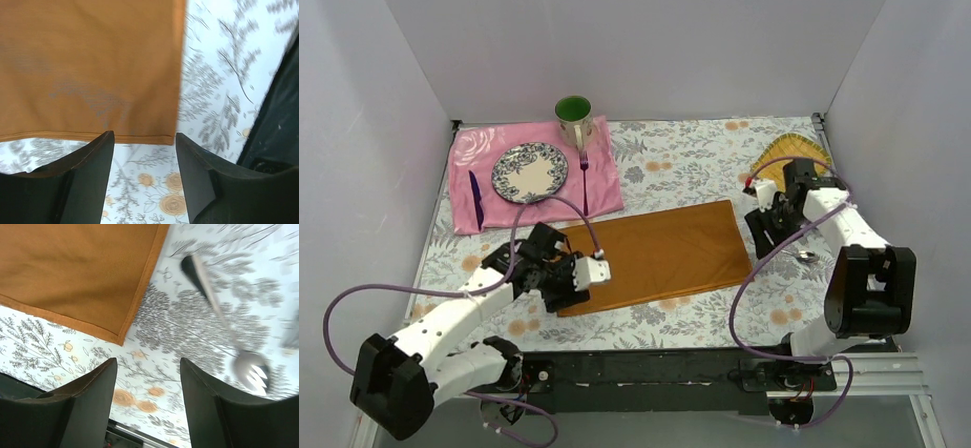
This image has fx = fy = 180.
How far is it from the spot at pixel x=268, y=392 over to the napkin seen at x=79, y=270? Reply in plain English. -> Just about 23.2 cm.
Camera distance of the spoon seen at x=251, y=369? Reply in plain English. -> Roughly 19.3 cm from the viewpoint.
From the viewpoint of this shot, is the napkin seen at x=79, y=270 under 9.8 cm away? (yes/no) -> No
